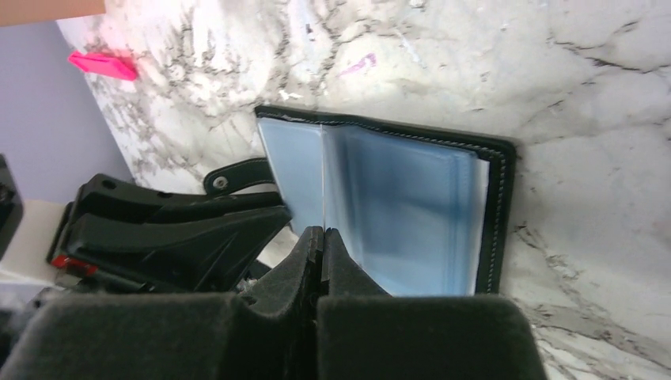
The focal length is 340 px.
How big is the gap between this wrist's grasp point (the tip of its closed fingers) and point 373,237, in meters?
0.053

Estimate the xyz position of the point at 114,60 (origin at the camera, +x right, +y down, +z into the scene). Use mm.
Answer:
(-221, -130, 337)

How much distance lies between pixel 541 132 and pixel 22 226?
0.257 m

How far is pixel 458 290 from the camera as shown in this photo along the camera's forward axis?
166 mm

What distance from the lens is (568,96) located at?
0.107m

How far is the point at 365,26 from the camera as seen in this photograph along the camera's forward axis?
0.146 m

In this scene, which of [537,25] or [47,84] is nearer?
[537,25]

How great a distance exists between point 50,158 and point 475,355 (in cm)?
69.3

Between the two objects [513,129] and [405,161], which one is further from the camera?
[405,161]

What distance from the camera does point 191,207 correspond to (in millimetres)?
225

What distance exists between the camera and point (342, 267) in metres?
0.096

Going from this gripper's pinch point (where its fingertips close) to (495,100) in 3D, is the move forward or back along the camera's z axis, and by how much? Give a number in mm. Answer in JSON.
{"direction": "back", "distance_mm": 26}

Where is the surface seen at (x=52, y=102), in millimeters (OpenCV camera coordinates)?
(-438, -138, 522)

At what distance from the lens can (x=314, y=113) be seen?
192mm

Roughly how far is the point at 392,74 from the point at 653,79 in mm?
85

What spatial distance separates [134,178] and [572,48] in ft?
2.105

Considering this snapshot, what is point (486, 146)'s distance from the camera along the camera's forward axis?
0.420ft

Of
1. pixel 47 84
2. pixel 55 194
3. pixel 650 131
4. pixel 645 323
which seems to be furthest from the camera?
pixel 55 194

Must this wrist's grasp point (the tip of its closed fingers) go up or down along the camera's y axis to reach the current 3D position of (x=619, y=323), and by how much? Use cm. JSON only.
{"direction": "down", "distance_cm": 3.1}

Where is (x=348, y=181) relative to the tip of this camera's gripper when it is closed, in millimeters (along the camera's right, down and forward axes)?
(11, -25, 40)

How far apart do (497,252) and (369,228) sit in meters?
0.070

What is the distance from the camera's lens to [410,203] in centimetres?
16.4

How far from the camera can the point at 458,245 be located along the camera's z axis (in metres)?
0.154

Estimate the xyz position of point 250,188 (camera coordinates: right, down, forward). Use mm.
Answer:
(-72, -3, 285)

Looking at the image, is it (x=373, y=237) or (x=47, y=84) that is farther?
(x=47, y=84)

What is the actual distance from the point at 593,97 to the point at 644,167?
2.6 cm

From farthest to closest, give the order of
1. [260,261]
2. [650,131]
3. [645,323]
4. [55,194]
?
[55,194]
[260,261]
[645,323]
[650,131]
